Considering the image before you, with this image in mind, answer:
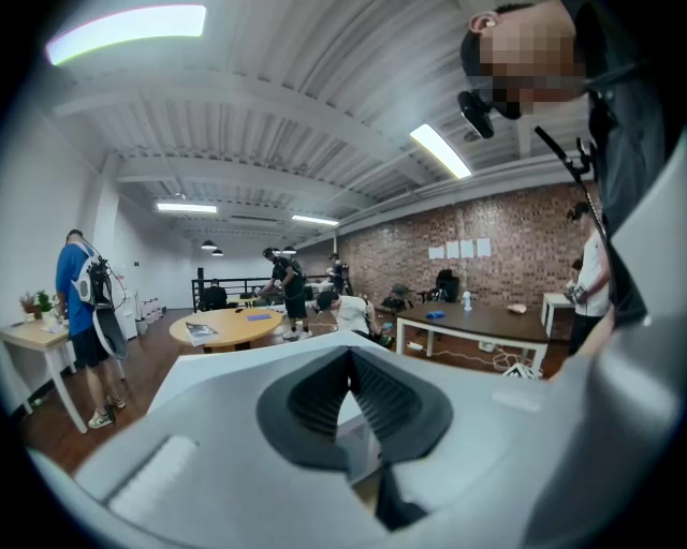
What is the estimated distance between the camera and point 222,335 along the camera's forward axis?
2.916 feet

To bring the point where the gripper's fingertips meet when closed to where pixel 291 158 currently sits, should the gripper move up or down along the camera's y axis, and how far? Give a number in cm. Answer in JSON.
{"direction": "up", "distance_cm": 178.2}

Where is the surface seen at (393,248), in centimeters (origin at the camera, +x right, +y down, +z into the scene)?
(114.8, -46.6, 362.4)

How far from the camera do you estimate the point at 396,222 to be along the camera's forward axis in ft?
11.598

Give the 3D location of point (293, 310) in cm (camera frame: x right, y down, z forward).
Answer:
(-74.7, 63.1, 231.9)

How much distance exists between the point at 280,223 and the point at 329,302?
378.8 cm

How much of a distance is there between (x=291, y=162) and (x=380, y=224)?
2482mm

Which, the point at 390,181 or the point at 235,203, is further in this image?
the point at 235,203

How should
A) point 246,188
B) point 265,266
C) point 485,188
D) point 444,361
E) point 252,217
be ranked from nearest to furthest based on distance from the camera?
point 444,361 < point 485,188 < point 246,188 < point 252,217 < point 265,266

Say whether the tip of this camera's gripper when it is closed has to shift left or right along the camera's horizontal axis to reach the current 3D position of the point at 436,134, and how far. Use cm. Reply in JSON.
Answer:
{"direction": "right", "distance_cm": 79.9}

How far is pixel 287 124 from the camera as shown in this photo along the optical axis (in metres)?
1.518

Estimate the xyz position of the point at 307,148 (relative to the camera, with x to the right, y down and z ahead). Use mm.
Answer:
(-519, -1734, 1996)

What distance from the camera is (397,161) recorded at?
1949mm

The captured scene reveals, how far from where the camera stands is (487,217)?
2.035m

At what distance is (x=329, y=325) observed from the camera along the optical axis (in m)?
3.121

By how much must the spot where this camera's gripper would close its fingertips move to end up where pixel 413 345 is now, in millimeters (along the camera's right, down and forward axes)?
(983, 1044, 1944)

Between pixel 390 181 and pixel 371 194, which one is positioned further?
pixel 371 194

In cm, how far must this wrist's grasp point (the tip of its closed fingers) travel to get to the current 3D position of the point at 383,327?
306.3

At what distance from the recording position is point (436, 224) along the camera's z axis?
279.4cm

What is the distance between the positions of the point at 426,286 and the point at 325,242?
3416 millimetres

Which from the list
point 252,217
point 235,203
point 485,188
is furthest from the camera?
point 252,217

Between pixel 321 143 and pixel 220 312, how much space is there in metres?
2.461

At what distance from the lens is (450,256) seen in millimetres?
2589

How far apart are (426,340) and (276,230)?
16.129ft

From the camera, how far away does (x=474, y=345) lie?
69.28 inches

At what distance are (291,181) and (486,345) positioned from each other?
389.2cm
